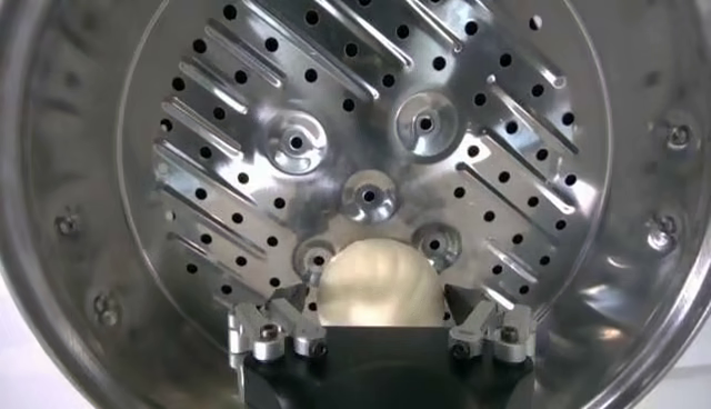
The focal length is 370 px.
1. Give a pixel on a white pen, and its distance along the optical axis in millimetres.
The camera can't see the white pen from here.
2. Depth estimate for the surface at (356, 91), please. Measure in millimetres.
roughly 197 mm
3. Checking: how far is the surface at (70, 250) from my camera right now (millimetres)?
roughly 172 mm
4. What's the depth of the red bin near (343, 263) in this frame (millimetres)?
I don't see a red bin.
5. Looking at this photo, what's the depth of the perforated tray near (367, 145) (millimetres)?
roughly 207 mm
